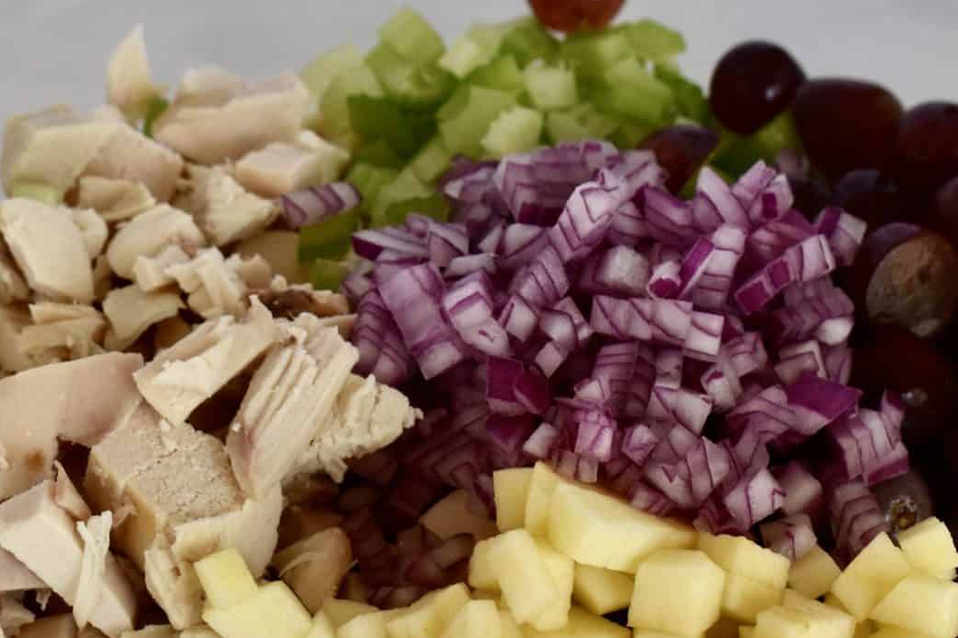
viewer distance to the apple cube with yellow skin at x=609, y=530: 12.7 inches.
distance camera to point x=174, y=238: 14.2 inches.
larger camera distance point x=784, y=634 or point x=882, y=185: Point x=882, y=185.
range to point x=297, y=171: 15.1 inches.
